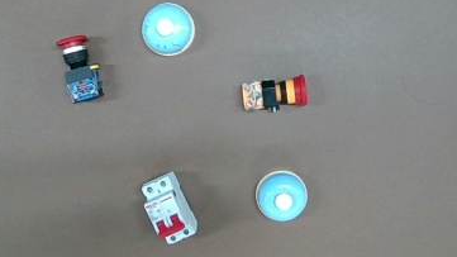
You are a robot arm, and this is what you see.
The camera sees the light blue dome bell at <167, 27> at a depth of 57.4 cm.
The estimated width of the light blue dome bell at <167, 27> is 6.1 cm.
